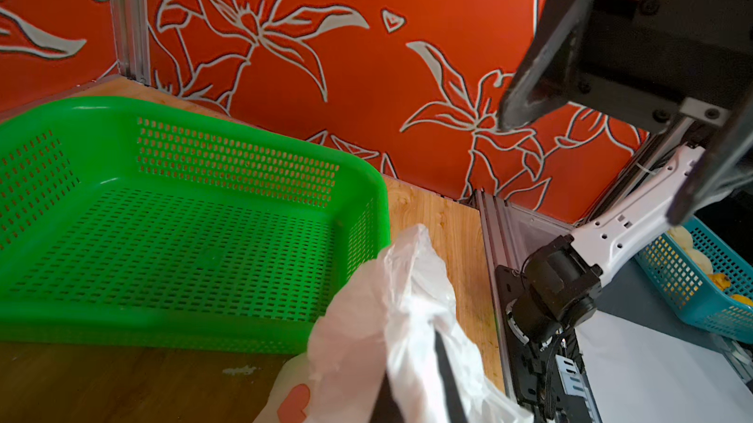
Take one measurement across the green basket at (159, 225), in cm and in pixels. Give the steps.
True span: about 25.6 cm
Opposite edges: (170, 346), (181, 111)
Apparent span = sqrt((181 - 170)^2 + (346 - 111)^2) = 235 px
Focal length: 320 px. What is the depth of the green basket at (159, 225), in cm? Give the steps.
Distance from the camera = focal length * true span / apparent span = 320 * 25.6 / 235 = 34.9 cm
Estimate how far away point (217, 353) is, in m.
0.30
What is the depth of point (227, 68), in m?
0.62
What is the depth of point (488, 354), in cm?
41.5
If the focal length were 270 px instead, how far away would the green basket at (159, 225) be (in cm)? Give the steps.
Distance from the camera = focal length * true span / apparent span = 270 * 25.6 / 235 = 29.4 cm
